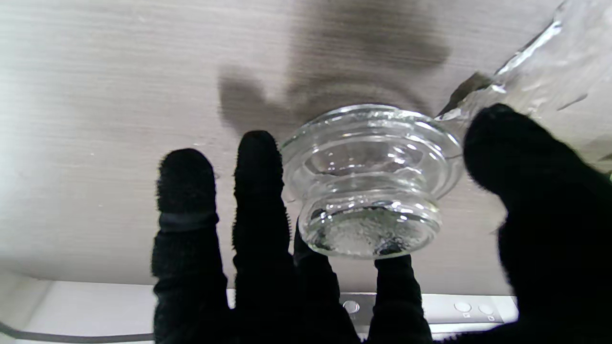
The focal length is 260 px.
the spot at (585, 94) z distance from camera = 0.111m.
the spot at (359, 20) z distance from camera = 0.087m.
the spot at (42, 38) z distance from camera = 0.092m.
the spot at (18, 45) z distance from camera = 0.094m.
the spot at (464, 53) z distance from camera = 0.096m.
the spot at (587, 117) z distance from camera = 0.121m.
